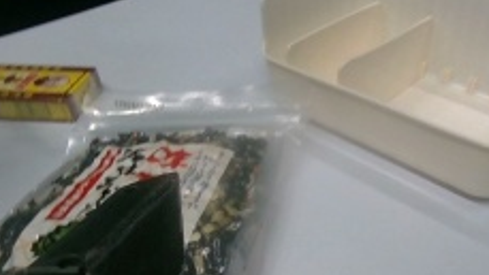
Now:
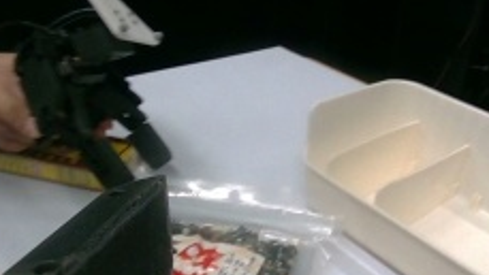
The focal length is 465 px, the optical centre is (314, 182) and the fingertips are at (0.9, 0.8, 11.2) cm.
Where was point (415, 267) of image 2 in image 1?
[386, 139]
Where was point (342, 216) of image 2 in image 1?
[308, 102]
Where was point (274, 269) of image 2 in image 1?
[244, 160]
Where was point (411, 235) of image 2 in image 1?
[379, 106]
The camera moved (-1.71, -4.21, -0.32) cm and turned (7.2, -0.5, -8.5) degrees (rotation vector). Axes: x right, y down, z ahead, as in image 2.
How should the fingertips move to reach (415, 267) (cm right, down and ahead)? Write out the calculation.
Same point in image 1: (386, 139)
Lens distortion: small
Corrected for the turn = (386, 139) rotated by (-7.2, 0.5, 8.5) degrees = (391, 209)
Disparity in y = 209 − 267 = -58 px
Pixels from centre = 209 − 182 = 27 px
Depth = (focal length × move down − pixels from centre × move ahead) ÷ disparity = (465 × (-4.21) − 27 × (-0.32)) ÷ (-58) = (-1957.65 − (-8.64)) ÷ (-58) = -1949.01 ÷ (-58) = 33.6 cm
Right of the camera = (x − centre x) × depth ÷ focal length = (415 − 314) × 33.6 ÷ 465 = 7.3 cm
Down from the camera = (y − centre y) × depth ÷ focal length = (267 − 182) × 33.6 ÷ 465 = 6.1 cm
From the fingertips = (right, down, depth) − fingertips = (7.3, 6.1, 33.6) − (0.9, 0.8, 11.2) = (6.4, 5.3, 22.4) cm
Between the fingers? no
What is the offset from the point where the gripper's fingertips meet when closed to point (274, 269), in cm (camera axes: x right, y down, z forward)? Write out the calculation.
Same point in image 1: (244, 160)
Lens distortion: small
Corrected for the turn = (244, 160) rotated by (-7.2, 0.5, 8.5) degrees = (248, 208)
Disparity in y = 208 − 269 = -61 px
Pixels from centre = 208 − 182 = 26 px
Depth = (focal length × move down − pixels from centre × move ahead) ÷ disparity = (465 × (-4.21) − 26 × (-0.32)) ÷ (-61) = (-1957.65 − (-8.32)) ÷ (-61) = -1949.33 ÷ (-61) = 32.0 cm
Right of the camera = (x − centre x) × depth ÷ focal length = (274 − 314) × 32.0 ÷ 465 = -2.8 cm
Down from the camera = (y − centre y) × depth ÷ focal length = (269 − 182) × 32.0 ÷ 465 = 6.0 cm
From the fingertips = (right, down, depth) − fingertips = (-2.8, 6.0, 32.0) − (0.9, 0.8, 11.2) = (-3.7, 5.2, 20.8) cm
Between the fingers? no
